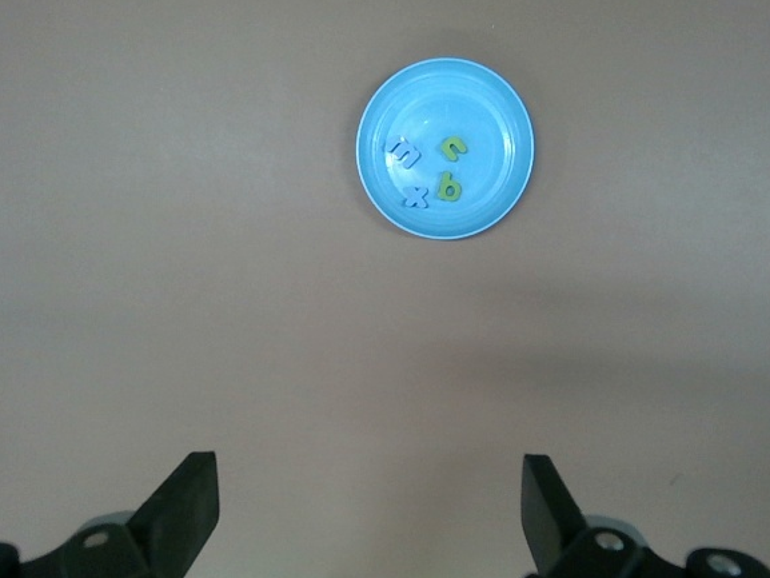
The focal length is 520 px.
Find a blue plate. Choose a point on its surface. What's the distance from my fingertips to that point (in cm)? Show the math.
Where the fingertips would meet: at (369, 484), depth: about 16.4 cm
Blue plate: at (446, 136), depth: about 59.8 cm
Ahead = object depth - fingertip depth = 59.8 - 16.4 = 43.4 cm
Right of the fingertips: about 6.2 cm
Down from the fingertips: about -23.8 cm
Total distance = sqrt(ahead^2 + right^2 + down^2) = sqrt(43.4^2 + 6.2^2 + (-23.8)^2) = 49.9 cm
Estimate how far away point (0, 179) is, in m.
0.62
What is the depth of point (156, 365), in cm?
64.9
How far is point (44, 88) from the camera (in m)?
0.60
